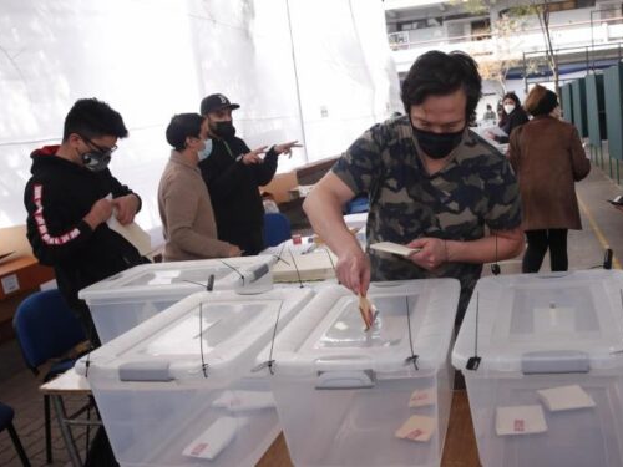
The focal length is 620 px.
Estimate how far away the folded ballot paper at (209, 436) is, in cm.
142.3
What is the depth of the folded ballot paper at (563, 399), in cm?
123.0
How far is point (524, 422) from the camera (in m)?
1.26
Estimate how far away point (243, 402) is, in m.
1.46
